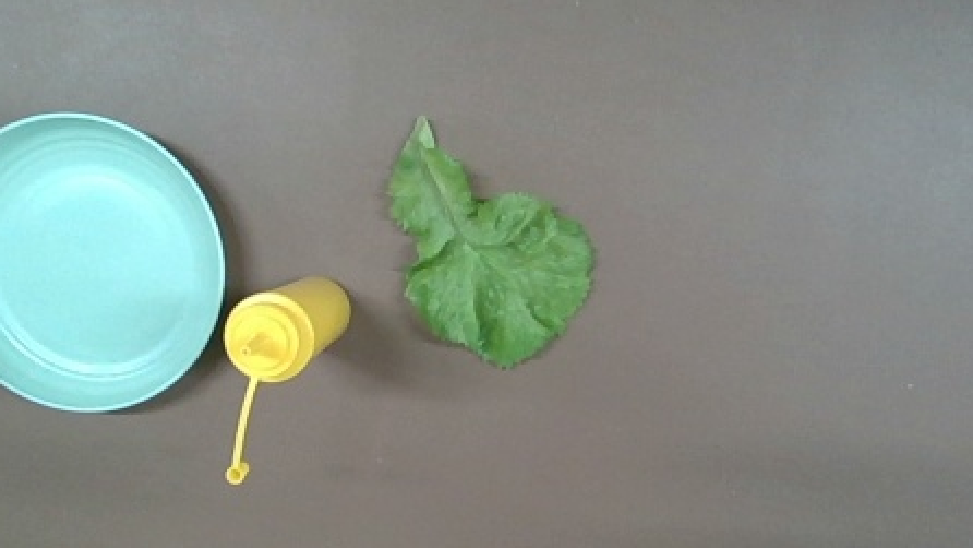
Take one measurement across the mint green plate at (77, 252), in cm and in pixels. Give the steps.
True span ≈ 19.6 cm
Edge pixels: (77, 114), (77, 409)
Apparent span = 409 − 114 = 295 px
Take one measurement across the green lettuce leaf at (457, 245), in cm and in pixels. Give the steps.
True span ≈ 14.3 cm
Edge pixels: (390, 200), (567, 320)
Apparent span = √((567 − 390)² + (320 − 200)²) = 214 px
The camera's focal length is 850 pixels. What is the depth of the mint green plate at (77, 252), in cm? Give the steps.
Distance from the camera = focal length × true span ÷ apparent span = 850 × 19.6 ÷ 295 = 56.5 cm
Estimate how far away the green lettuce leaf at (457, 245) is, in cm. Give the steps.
Distance from the camera = focal length × true span ÷ apparent span = 850 × 14.3 ÷ 214 = 56.8 cm
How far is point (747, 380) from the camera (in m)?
0.579
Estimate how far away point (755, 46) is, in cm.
54.2
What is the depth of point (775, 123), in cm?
54.9
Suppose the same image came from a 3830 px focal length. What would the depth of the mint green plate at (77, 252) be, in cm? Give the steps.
Distance from the camera = focal length × true span ÷ apparent span = 3830 × 19.6 ÷ 295 = 254.5 cm
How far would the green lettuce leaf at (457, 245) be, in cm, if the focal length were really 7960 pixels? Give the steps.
Distance from the camera = focal length × true span ÷ apparent span = 7960 × 14.3 ÷ 214 = 531.9 cm
